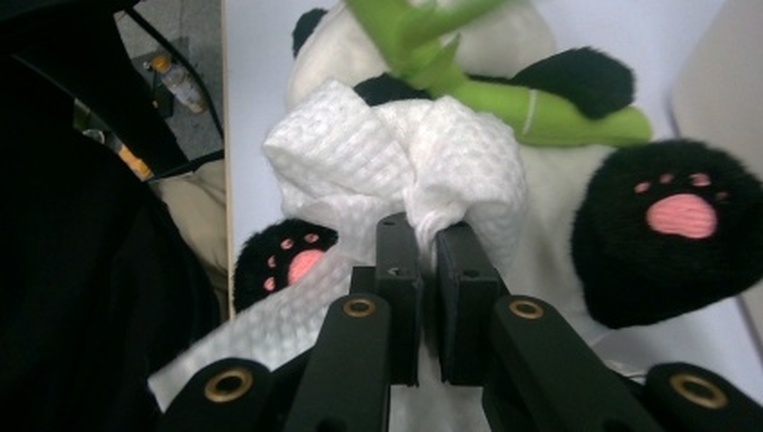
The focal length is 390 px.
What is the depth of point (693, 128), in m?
0.215
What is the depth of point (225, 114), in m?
0.307
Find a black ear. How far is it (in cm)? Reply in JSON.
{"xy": [578, 74], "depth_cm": 13.4}
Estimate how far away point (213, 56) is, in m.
1.309
